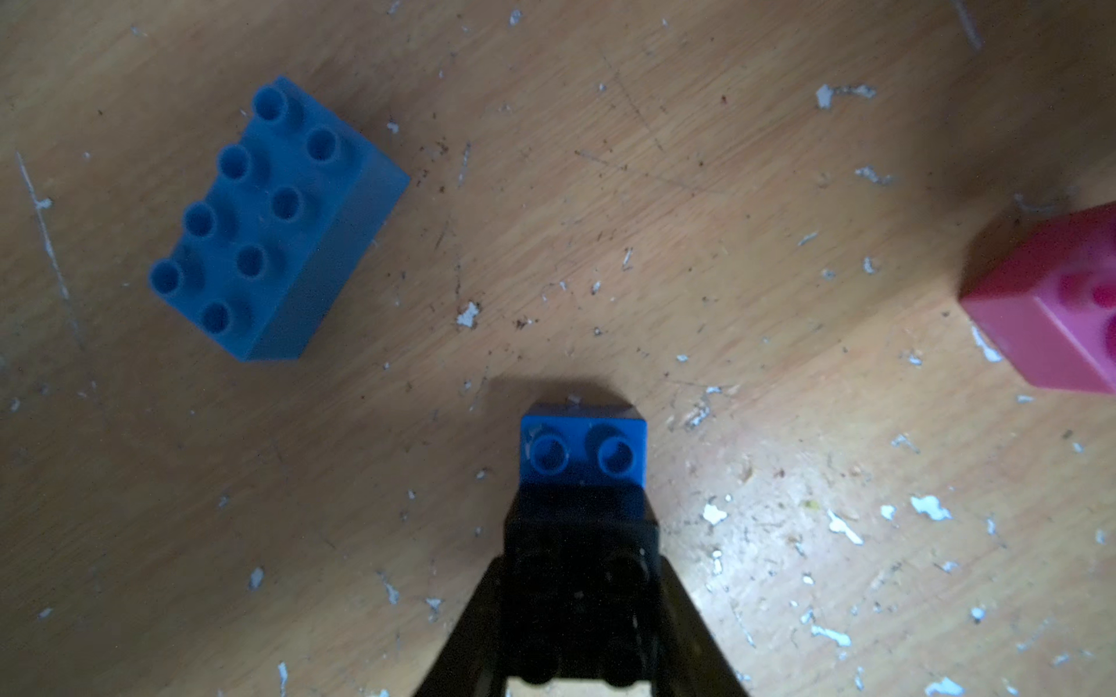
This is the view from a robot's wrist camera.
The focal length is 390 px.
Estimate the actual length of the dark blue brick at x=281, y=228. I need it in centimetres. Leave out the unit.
5.7
